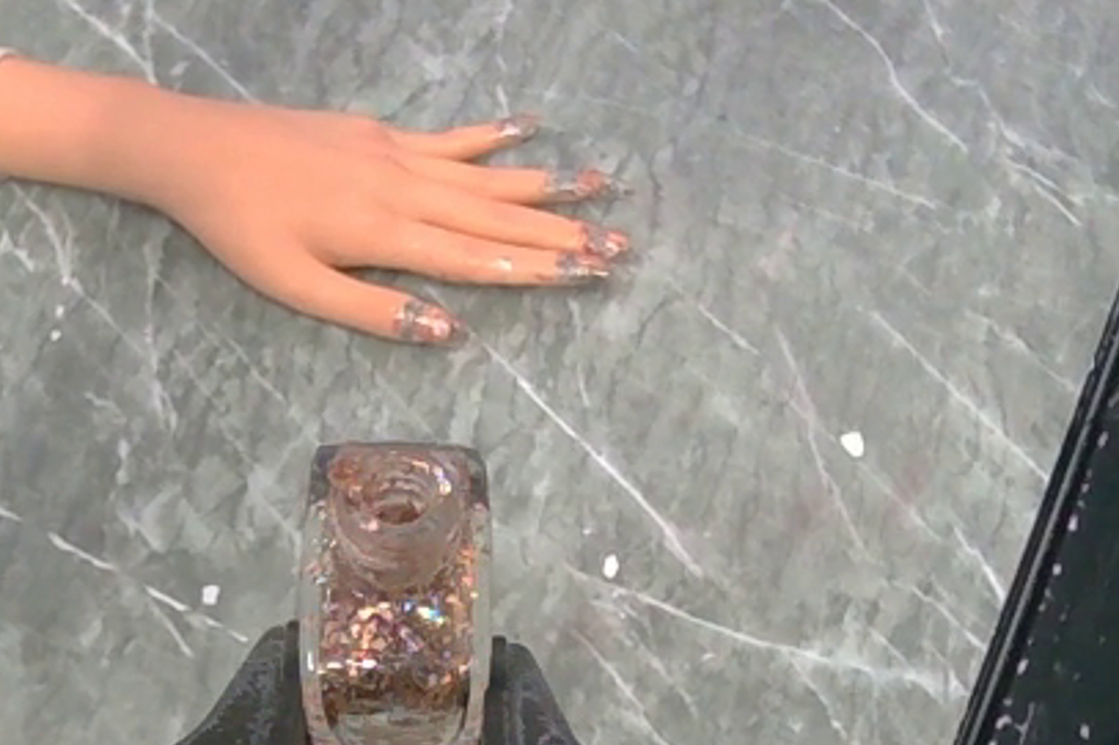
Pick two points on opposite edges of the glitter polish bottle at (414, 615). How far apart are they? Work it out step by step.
Actual size ~ 1.9 cm
Endpoints: (301, 615), (482, 615)
Size in pixels = 482 - 301 = 181 px
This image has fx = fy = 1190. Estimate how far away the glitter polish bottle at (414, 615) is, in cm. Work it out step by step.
Depth = focal length * actual size / size in pixels = 1190 * 1.9 / 181 = 12.5 cm
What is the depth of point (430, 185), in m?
0.450
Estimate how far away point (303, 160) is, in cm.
44.0
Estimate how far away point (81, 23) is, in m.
0.503
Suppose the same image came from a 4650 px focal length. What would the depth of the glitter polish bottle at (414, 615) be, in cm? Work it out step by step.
Depth = focal length * actual size / size in pixels = 4650 * 1.9 / 181 = 48.8 cm
